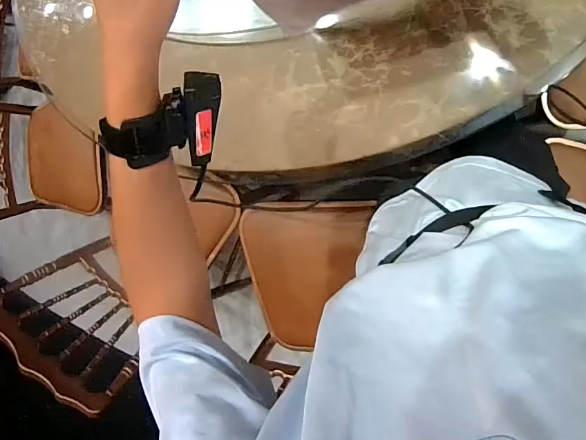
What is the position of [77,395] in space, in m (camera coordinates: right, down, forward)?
(-0.427, 0.337, 0.694)

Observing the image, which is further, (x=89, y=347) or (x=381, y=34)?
(x=89, y=347)

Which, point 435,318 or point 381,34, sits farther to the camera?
point 381,34

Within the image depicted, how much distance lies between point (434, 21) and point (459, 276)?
1.381ft

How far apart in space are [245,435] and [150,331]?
10.7cm

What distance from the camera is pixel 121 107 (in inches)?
10.42

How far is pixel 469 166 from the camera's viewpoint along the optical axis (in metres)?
0.493

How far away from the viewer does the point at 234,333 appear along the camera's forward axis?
142.5 cm

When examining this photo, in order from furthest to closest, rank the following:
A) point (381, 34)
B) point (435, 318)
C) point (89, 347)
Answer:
1. point (89, 347)
2. point (381, 34)
3. point (435, 318)

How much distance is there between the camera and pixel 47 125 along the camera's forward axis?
1073 mm

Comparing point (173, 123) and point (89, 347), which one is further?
point (89, 347)

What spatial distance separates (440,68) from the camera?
0.553 metres

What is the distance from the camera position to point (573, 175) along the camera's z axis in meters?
0.737

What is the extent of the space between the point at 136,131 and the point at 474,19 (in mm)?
502

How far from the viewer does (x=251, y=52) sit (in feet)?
2.102

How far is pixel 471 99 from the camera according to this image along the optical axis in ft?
1.782

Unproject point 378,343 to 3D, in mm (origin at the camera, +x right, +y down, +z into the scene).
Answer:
(59, 91, 297)

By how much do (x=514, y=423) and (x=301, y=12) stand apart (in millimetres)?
464

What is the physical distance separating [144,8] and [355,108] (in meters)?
0.415

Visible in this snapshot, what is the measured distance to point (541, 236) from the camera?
301 mm

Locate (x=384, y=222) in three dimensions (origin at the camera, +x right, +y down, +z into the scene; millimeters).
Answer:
(117, 3, 540)

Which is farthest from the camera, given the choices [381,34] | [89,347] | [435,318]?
[89,347]

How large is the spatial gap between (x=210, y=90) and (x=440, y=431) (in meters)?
0.278
